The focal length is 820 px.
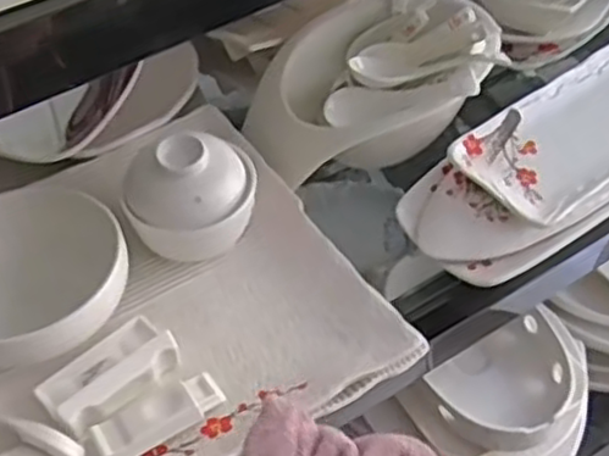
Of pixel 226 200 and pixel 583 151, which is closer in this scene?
pixel 226 200

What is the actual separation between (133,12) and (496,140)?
115.1 centimetres

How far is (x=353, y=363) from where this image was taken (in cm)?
60.2

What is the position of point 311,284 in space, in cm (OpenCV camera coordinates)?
(0.6, 4.6, 66.2)

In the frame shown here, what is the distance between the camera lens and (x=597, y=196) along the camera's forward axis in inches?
28.22

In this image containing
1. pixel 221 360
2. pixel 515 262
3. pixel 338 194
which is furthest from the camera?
pixel 338 194

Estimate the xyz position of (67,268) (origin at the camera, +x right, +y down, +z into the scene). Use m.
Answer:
(-0.195, 0.034, 0.670)

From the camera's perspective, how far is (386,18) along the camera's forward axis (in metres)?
0.818

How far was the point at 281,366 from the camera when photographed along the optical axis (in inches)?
24.28

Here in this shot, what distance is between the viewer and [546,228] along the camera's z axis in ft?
2.242

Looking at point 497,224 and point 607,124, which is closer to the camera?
point 497,224

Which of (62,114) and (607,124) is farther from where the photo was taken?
(607,124)

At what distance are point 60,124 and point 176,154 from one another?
116mm

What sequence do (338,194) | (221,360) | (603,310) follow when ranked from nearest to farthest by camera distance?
1. (221,360)
2. (603,310)
3. (338,194)

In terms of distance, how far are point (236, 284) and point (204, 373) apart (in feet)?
0.308

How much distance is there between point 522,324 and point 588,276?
8.05 inches

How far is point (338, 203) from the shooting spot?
1.134m

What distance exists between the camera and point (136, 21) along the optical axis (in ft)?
5.608

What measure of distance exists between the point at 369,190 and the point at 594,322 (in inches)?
14.17

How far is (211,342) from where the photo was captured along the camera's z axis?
0.642 m

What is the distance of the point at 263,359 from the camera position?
62.4cm

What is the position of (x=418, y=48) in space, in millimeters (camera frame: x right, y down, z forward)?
(106, -169, 767)

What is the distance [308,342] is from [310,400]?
0.067 meters
